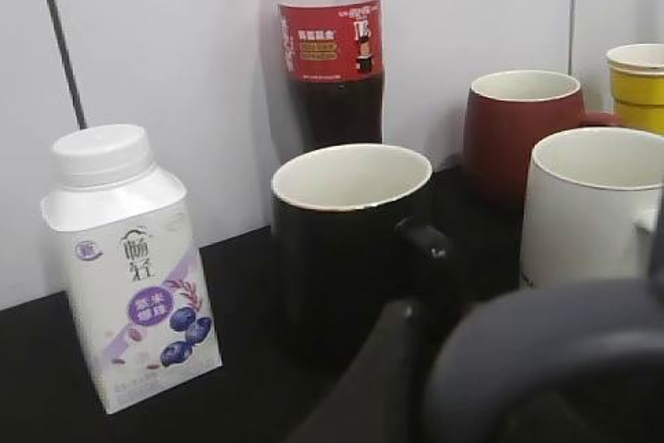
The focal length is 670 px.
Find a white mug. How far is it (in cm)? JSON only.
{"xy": [611, 202], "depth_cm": 31.0}
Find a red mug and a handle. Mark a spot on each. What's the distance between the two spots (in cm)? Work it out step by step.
Red mug: pixel (516, 109), depth ≈ 45.6 cm
Handle: pixel (437, 274), depth ≈ 29.6 cm
Gap in the image plane ≈ 10.3 cm
Depth gap = 45.6 - 29.6 = 16.0 cm
Straight-line distance = √(gap in the image plane² + depth gap²) = √(10.3² + 16.0²) = 19.0 cm
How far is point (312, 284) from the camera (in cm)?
31.9
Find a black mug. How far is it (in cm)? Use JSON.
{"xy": [360, 246], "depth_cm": 30.9}
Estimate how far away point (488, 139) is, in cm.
47.1
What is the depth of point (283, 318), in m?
0.345
